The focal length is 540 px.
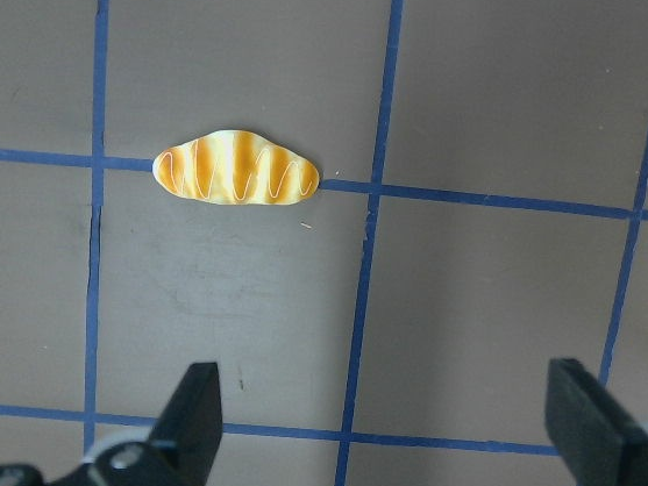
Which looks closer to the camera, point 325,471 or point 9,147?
point 9,147

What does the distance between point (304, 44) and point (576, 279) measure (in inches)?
12.65

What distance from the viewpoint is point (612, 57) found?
0.456 meters

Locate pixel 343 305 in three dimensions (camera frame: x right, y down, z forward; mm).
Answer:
(18, 57, 497)

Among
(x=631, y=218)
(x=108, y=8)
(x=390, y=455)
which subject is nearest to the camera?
(x=108, y=8)

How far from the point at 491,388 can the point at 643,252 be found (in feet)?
0.618

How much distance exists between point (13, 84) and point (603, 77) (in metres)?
0.498

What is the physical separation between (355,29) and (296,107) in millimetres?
81

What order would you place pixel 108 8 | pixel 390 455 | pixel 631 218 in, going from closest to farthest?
pixel 108 8, pixel 631 218, pixel 390 455

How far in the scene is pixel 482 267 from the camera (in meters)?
0.491

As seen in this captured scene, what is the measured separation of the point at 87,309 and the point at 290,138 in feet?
0.781

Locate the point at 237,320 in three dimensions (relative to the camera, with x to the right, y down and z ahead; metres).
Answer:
(-0.078, 0.070, 0.500)

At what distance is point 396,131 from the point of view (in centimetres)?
46.8

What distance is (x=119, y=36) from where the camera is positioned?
45.3cm

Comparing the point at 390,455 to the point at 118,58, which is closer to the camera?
the point at 118,58

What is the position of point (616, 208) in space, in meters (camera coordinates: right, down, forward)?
(0.263, -0.031, 0.481)

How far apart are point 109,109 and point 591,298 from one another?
0.459 m

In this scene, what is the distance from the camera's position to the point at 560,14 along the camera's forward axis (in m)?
0.450

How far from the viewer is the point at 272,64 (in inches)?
18.00

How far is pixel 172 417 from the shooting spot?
0.376ft

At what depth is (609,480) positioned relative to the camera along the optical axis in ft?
0.350

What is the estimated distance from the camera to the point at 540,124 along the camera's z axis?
1.531 feet

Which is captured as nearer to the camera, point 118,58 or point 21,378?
point 118,58
